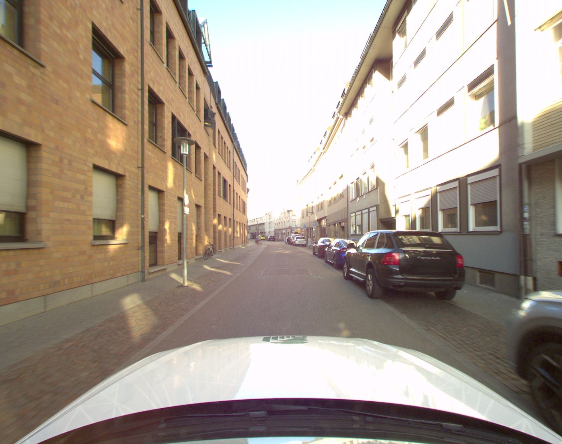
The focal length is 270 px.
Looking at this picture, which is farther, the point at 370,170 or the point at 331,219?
the point at 331,219

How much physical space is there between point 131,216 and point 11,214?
3.36 metres

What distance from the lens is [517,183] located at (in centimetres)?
634

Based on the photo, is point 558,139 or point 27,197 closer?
point 558,139

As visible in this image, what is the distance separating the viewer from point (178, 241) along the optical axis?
13.3 m

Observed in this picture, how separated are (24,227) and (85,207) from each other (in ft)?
4.62

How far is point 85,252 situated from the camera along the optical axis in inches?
272

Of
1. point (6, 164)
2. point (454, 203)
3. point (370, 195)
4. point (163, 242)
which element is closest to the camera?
point (6, 164)

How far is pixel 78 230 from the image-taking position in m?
6.67

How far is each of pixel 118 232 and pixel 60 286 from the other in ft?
9.42

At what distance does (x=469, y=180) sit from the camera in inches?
319

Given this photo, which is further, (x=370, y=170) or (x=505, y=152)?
(x=370, y=170)

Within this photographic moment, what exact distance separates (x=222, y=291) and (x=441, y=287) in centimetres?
542

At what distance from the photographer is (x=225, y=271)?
11911mm

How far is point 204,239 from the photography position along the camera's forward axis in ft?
59.4

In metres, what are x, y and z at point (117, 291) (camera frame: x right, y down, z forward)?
(-4.70, 1.98, 7.77)

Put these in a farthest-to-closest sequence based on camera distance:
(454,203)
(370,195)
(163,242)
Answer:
1. (370,195)
2. (163,242)
3. (454,203)

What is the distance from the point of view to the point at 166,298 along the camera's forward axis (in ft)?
22.8

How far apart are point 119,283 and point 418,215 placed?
11209 mm

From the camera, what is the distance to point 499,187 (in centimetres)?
701

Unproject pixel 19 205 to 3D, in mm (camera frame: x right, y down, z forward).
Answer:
(-5284, -315, 5513)

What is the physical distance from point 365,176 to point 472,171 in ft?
36.4

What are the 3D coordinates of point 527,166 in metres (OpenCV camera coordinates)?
(5.52, -1.21, 6.15)
